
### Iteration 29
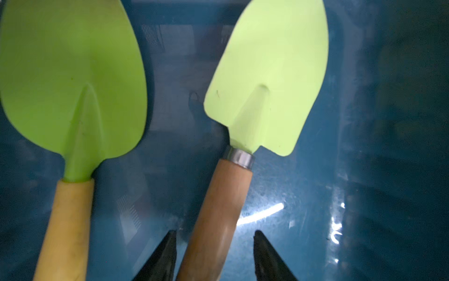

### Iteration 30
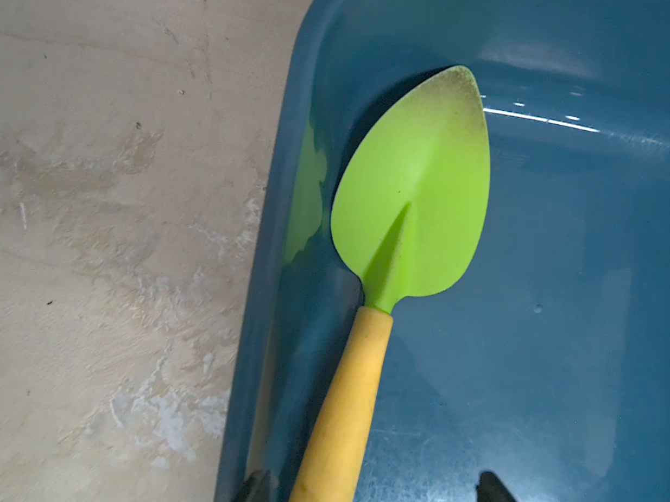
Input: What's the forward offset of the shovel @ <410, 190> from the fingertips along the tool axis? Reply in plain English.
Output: It's 9.7 cm.
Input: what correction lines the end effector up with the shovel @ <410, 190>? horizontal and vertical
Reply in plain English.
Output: 1.4 cm to the right and 3.7 cm up to line up with the shovel @ <410, 190>.
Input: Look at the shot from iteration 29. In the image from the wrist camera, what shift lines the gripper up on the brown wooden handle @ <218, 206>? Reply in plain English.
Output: Go 0.1 cm to the right and 1.7 cm up.
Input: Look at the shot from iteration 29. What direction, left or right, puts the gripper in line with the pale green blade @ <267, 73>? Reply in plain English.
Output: Right, I think.
